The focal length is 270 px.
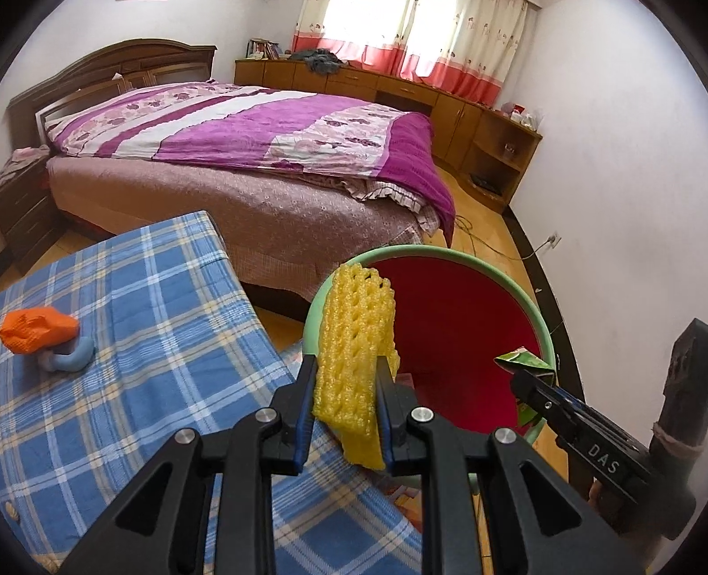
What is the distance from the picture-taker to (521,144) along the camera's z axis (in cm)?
176.2

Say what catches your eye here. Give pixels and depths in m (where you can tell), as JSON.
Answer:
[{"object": "yellow foam net sleeve", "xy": [356, 337]}, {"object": "blue plaid cloth", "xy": [145, 346], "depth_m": 0.176}, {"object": "purple quilt", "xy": [274, 128]}, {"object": "wrapper", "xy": [525, 362], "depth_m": 0.166}]

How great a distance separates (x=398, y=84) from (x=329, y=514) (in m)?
3.031

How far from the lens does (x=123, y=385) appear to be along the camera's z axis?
14.7cm

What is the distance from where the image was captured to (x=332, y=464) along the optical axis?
6.14 inches

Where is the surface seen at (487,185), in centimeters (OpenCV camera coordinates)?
(122.6, -94.4, 217.8)

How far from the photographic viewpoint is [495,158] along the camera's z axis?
1.909 meters

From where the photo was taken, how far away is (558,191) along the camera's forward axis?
128.1 cm

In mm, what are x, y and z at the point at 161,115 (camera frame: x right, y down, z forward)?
(-1020, -925, 966)

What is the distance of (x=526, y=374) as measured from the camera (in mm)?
154

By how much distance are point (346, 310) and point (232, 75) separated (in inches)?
139.62

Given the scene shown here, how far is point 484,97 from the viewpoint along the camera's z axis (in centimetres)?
224.0

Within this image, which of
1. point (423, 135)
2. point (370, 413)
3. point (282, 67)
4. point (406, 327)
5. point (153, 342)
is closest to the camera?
point (370, 413)

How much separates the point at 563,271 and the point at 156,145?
74.24 inches

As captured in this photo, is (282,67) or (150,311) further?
(282,67)

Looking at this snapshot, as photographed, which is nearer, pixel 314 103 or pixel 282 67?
pixel 314 103

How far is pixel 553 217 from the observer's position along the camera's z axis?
1.318 meters

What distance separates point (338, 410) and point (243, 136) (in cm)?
76.9
